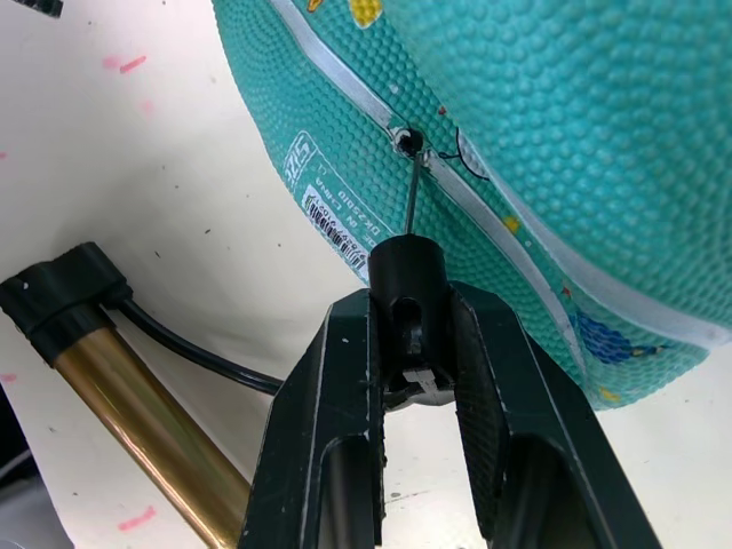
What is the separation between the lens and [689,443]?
197 mm

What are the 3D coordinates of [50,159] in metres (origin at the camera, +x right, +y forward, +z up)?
(-0.157, 0.221, 0.055)

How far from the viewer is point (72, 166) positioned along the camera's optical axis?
220 millimetres

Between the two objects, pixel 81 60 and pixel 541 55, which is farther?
pixel 81 60

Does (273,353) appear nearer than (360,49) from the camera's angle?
No

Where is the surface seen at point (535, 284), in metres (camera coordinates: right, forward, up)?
(0.041, 0.108, -0.004)

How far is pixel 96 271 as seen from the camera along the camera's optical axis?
0.644ft

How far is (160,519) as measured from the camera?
8.74 inches

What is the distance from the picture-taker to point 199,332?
0.705ft

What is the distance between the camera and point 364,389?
0.066 m

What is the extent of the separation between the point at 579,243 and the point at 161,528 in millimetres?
244

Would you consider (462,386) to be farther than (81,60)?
No

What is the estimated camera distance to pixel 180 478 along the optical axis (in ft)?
0.610

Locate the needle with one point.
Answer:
(413, 193)

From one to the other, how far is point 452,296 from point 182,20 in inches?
8.04

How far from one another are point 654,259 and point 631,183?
0.014 metres

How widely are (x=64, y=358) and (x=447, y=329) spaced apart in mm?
175

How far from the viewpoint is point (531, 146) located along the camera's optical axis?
67mm
